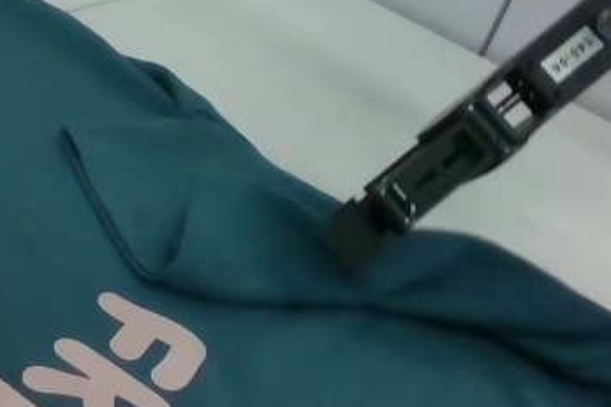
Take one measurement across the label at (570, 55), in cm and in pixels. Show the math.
Actual size ≈ 2.3 cm
Edge pixels: (548, 74), (595, 35)
Size in the image = √((595 - 548)² + (74 - 35)²) = 61 px
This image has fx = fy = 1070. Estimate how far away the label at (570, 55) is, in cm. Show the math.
Distance = focal length · actual size / size in the image = 1070 · 2.3 / 61 = 40.3 cm
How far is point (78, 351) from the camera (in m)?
0.378
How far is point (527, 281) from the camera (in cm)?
45.9
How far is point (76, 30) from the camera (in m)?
0.588
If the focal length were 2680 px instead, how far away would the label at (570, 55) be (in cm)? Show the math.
Distance = focal length · actual size / size in the image = 2680 · 2.3 / 61 = 101.0 cm
